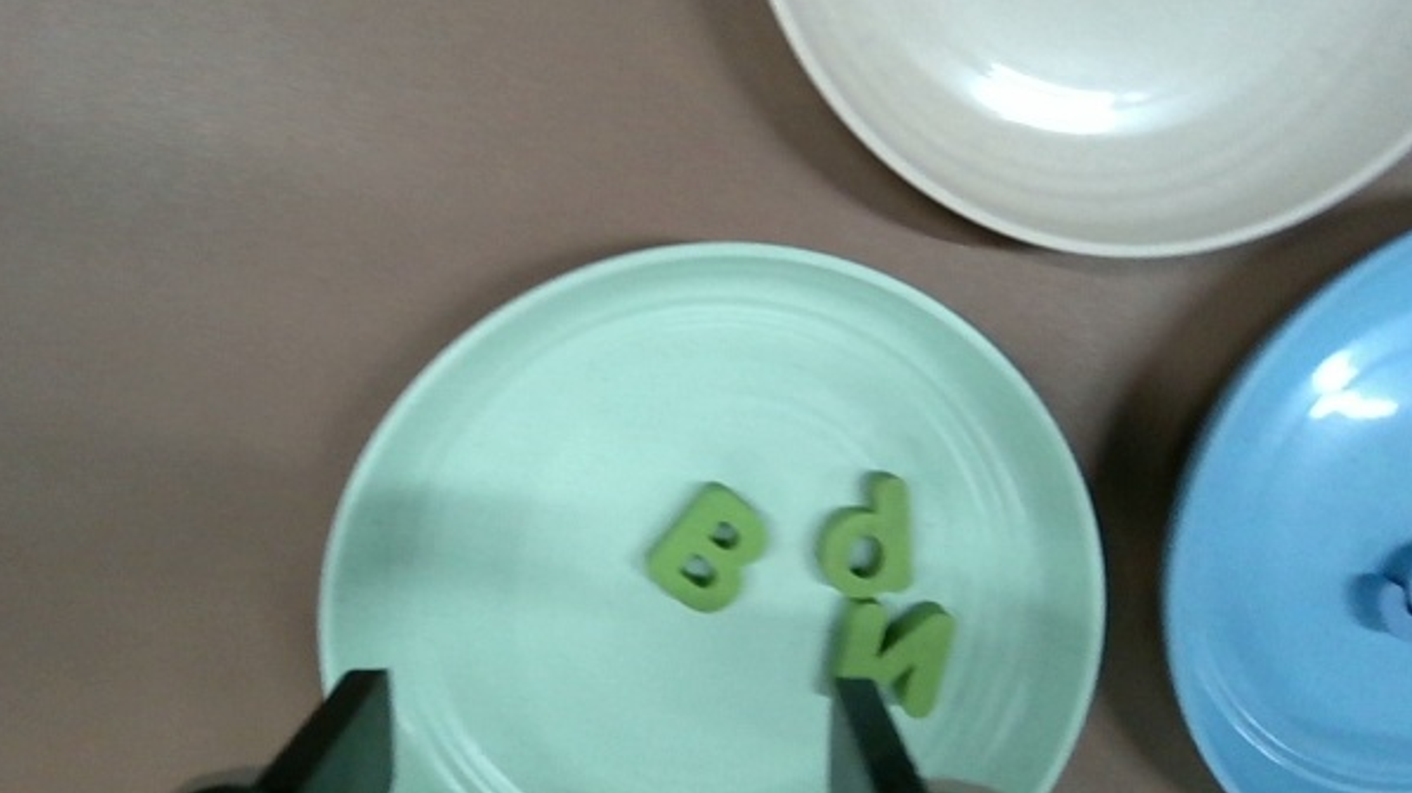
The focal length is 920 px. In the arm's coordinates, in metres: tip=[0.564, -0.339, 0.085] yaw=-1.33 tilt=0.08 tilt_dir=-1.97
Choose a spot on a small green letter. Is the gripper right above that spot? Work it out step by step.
Small green letter: at (716, 536)
Going straight down, the gripper lands at: (609, 578)
Error right in the picture ≈ 0.028 m
Error up in the picture ≈ 0.013 m
Picture right, in the arm's axes = (cos(yaw), sin(yaw)) = (cos(-1.33), sin(-1.33)) = (0.238, -0.971)
Picture up, in the arm's axes = (-sin(yaw), cos(yaw)) = (0.971, 0.238)
Move = error right × picture right + error up × picture up = 0.028 × (0.238, -0.971) + 0.013 × (0.971, 0.238) = (0.019, -0.024) m
New position = tip + move = (0.564, -0.339) + (0.019, -0.024) = (0.583, -0.363) m
Length of the move = √(0.019² + (-0.024)²) = 0.031 m
Lined up (within 0.02 m)? 0.031 ≥ 0.02, so no
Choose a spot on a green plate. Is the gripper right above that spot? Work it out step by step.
Green plate: at (610, 772)
Going straight down, the gripper lands at: (609, 578)
Error right in the picture ≈ -0.002 m
Error up in the picture ≈ -0.057 m
Picture right, in the arm's axes = (cos(yaw), sin(yaw)) = (cos(-1.33), sin(-1.33)) = (0.238, -0.971)
Picture up, in the arm's axes = (-sin(yaw), cos(yaw)) = (0.971, 0.238)
Move = error right × picture right + error up × picture up = -0.002 × (0.238, -0.971) + (-0.057) × (0.971, 0.238) = (-0.056, -0.012) m
New position = tip + move = (0.564, -0.339) + (-0.056, -0.012) = (0.508, -0.351) m
Length of the move = √((-0.056)² + (-0.012)²) = 0.057 m
Lined up (within 0.02 m)? 0.057 ≥ 0.02, so no
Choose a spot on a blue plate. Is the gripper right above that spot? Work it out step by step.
Blue plate: at (1288, 565)
Going straight down, the gripper lands at: (609, 578)
Error right in the picture ≈ 0.191 m
Error up in the picture ≈ -0.005 m
Picture right, in the arm's axes = (cos(yaw), sin(yaw)) = (cos(-1.33), sin(-1.33)) = (0.238, -0.971)
Picture up, in the arm's axes = (-sin(yaw), cos(yaw)) = (0.971, 0.238)
Move = error right × picture right + error up × picture up = 0.191 × (0.238, -0.971) + (-0.005) × (0.971, 0.238) = (0.041, -0.187) m
New position = tip + move = (0.564, -0.339) + (0.041, -0.187) = (0.605, -0.526) m
Length of the move = √(0.041² + (-0.187)²) = 0.191 m
Lined up (within 0.02 m)? 0.191 ≥ 0.02, so no
